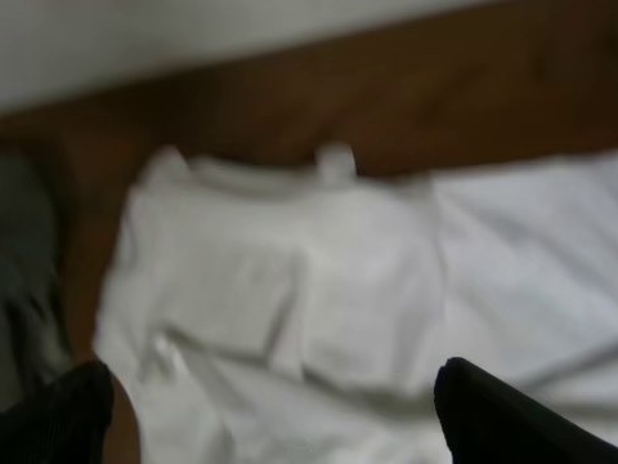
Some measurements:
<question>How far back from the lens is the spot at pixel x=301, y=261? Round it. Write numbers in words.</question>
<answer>Thirty-five centimetres</answer>
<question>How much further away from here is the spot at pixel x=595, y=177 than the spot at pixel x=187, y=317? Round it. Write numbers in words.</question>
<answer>Ten centimetres</answer>
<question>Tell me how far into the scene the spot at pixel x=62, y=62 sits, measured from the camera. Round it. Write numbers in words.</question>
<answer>Thirty centimetres</answer>
